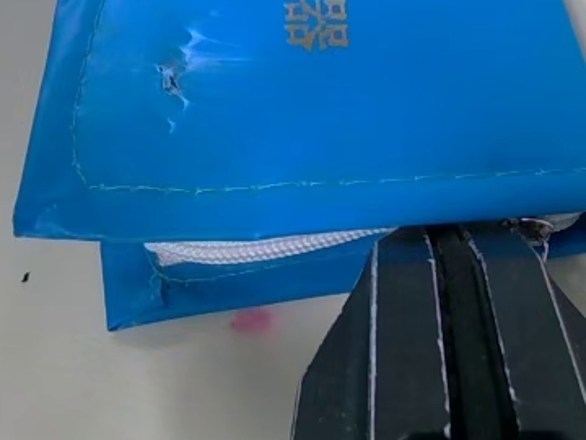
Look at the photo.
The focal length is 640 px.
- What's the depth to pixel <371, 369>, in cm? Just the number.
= 6.2
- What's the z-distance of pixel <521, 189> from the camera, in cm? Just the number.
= 8.9
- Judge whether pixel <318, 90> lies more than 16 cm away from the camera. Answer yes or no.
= No.
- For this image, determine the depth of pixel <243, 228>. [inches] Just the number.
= 3.5
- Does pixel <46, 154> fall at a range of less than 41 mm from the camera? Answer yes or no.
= No.
